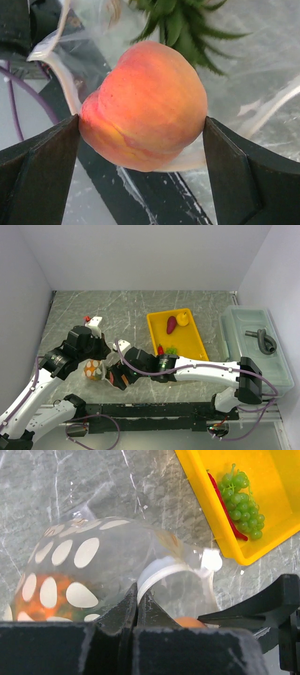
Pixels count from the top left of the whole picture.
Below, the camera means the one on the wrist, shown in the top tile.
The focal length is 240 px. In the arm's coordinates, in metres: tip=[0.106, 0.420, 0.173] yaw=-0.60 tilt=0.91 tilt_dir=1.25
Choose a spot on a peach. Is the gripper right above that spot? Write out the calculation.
Peach: at (146, 104)
Where the gripper would land: (143, 121)
Gap right in the picture: about 0.012 m
Gap up in the picture: about 0.012 m
Picture right, in the arm's axes = (cos(yaw), sin(yaw)) = (cos(-0.60), sin(-0.60)) = (0.825, -0.565)
Picture up, in the arm's axes = (-sin(yaw), cos(yaw)) = (0.565, 0.825)
Move = gap right * picture right + gap up * picture up = 0.012 * (0.825, -0.565) + 0.012 * (0.565, 0.825) = (0.017, 0.003) m
New position = tip + move = (0.106, 0.420) + (0.017, 0.003) = (0.123, 0.423) m
Length of the move = sqrt(0.017^2 + 0.003^2) = 0.017 m
Lined up (within 0.02 m)? 0.017 < 0.02, so yes
